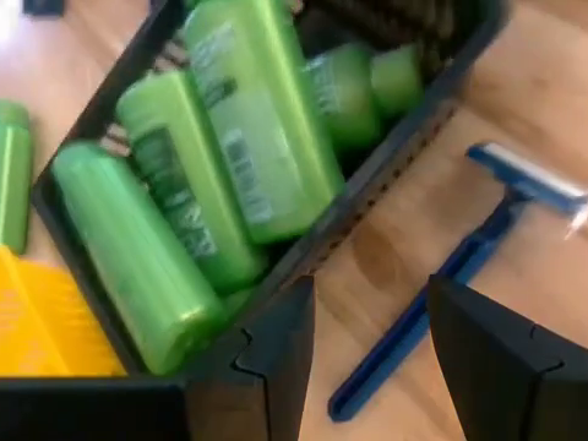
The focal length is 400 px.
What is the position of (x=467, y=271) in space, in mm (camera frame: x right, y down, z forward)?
(59, 17, 130)

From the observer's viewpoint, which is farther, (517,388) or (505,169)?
(505,169)

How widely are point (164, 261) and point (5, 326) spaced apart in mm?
123

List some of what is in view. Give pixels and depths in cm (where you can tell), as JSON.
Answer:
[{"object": "black slotted basket", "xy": [431, 104], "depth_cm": 9.6}, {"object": "blue plastic razor", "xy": [455, 276]}]

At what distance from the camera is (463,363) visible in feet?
0.259

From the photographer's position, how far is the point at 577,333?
0.381 ft

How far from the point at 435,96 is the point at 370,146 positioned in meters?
0.047

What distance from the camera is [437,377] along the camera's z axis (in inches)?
5.33

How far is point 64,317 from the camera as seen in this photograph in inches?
6.48

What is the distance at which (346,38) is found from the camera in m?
0.168

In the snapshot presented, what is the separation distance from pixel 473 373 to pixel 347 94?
3.90 inches

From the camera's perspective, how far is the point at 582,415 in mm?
45

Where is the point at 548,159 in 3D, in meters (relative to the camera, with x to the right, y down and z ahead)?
(0.087, -0.021, 0.127)

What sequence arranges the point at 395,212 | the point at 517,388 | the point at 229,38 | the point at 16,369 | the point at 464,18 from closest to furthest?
1. the point at 517,388
2. the point at 464,18
3. the point at 229,38
4. the point at 395,212
5. the point at 16,369

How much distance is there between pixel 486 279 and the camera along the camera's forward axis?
0.432 feet

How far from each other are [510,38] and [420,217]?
74mm

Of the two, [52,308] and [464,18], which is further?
[52,308]

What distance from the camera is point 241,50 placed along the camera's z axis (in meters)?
0.126
